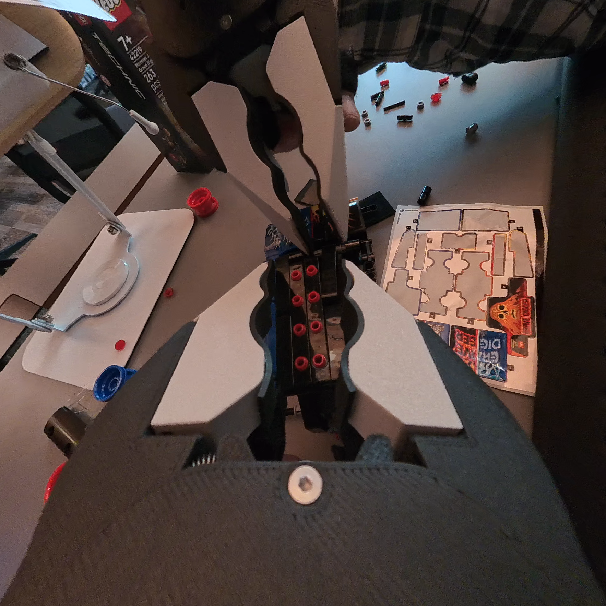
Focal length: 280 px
Compute the depth of point (367, 155) in camera coordinates.
[a] 44.0cm
[b] 29.1cm
=> [b]
What distance is point (14, 381) from the camera at?
[a] 58.6cm
[b] 32.0cm
=> [b]
Work out which of point (351, 125) and point (88, 390) is closer to the camera.
[a] point (351, 125)
[b] point (88, 390)
=> [a]
Depth reading at point (349, 304)?
[a] 10.3cm
[b] 14.7cm
=> [a]
Let me know the depth of point (483, 293).
[a] 60.1cm
[b] 19.2cm
[c] 34.0cm
[d] 106.5cm
=> [b]
How far away does point (281, 375) sit from the point where this was shot?
[a] 7.3cm
[b] 2.6cm
[c] 4.4cm
[d] 12.2cm
=> [d]
Please estimate how far point (483, 293) lies from point (349, 304).
[a] 8.9cm
[b] 14.1cm
=> [b]
